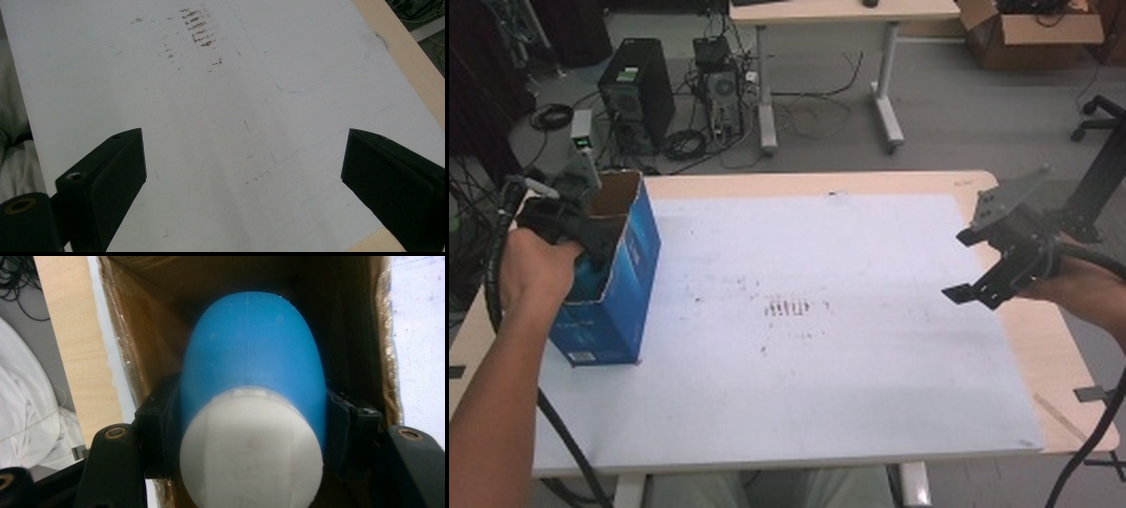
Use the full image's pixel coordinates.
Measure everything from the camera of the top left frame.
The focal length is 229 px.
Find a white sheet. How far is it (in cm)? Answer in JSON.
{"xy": [221, 105], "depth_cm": 29.8}
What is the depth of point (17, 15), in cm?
30.4
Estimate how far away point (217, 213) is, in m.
0.26
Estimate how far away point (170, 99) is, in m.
0.29
